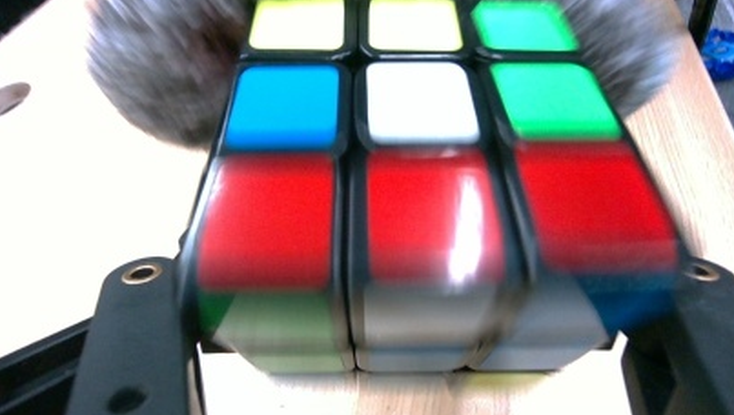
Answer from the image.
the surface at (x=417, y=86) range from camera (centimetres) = 7
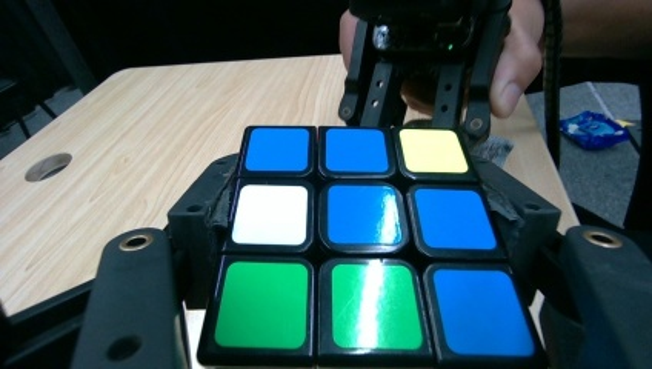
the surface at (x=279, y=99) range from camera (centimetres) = 42
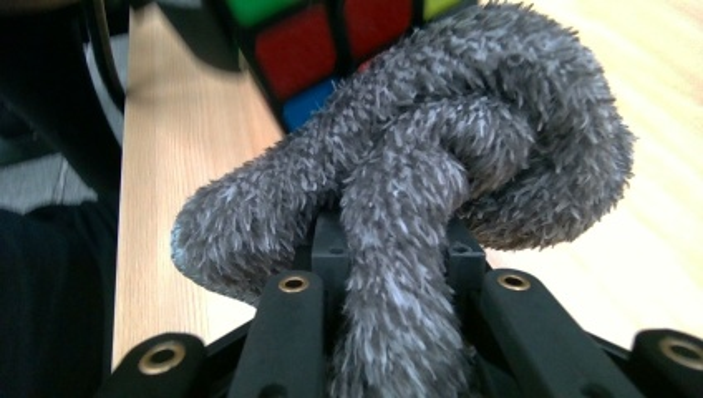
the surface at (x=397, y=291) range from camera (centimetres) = 7
